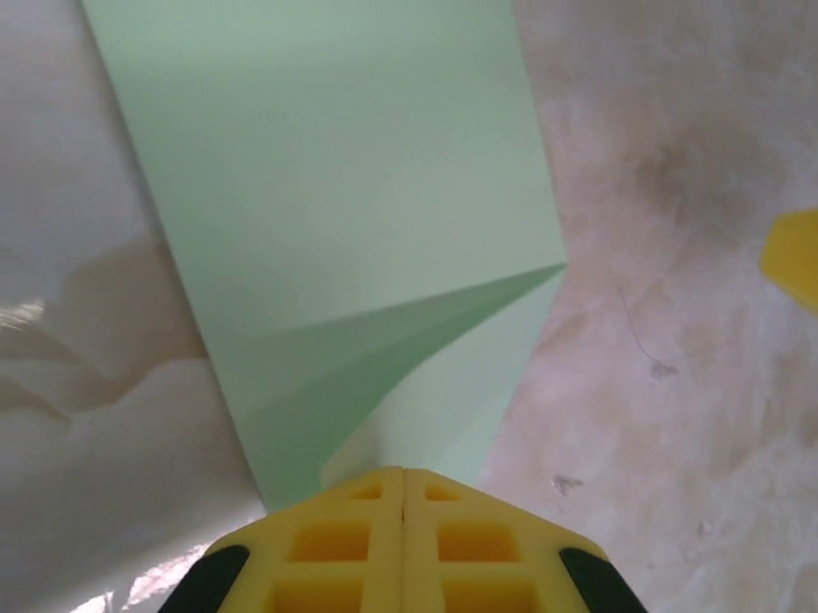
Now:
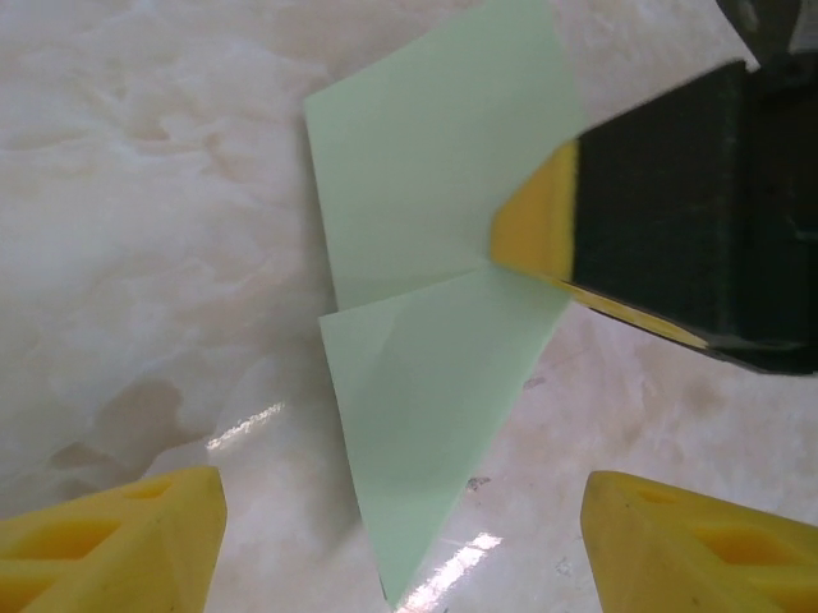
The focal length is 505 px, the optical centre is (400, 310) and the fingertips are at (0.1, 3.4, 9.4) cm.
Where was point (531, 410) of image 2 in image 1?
[650, 404]
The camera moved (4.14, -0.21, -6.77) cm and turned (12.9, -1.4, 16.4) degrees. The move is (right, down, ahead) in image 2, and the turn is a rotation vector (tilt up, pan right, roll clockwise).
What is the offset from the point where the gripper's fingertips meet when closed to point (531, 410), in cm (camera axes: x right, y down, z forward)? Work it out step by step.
In image 1: (650, 404)
Lens distortion: small
Without the rotation = (650, 404) rotated by (-12.9, 1.4, -16.4) degrees = (714, 445)
Shift in x = 714 − 531 = 183 px
Pixels from centre = 714 − 400 = 314 px
Depth = (focal length × move right − pixels from centre × move ahead) ÷ shift = (505 × 4.14 − 314 × (-6.77)) ÷ 183 = (2090.7 − (-2125.78)) ÷ 183 = 4216.48 ÷ 183 = 23.0 cm
Right of the camera = (x − centre x) × depth ÷ focal length = (531 − 400) × 23.0 ÷ 505 = 6.0 cm
Down from the camera = (y − centre y) × depth ÷ focal length = (410 − 310) × 23.0 ÷ 505 = 4.6 cm
Offset = (right, down, depth) − fingertips = (6.0, 4.6, 23.0) − (0.1, 3.4, 9.4) = (5.9, 1.2, 13.6) cm
Is that point where the fingertips would close? no
